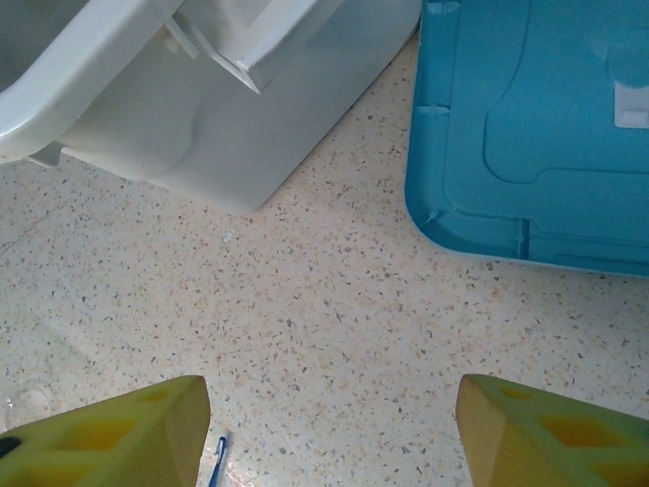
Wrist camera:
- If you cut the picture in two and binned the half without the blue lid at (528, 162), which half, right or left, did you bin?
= left
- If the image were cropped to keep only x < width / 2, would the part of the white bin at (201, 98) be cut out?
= no
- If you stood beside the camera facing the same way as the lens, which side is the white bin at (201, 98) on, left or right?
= left
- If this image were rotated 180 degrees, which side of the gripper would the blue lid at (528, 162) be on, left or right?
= left
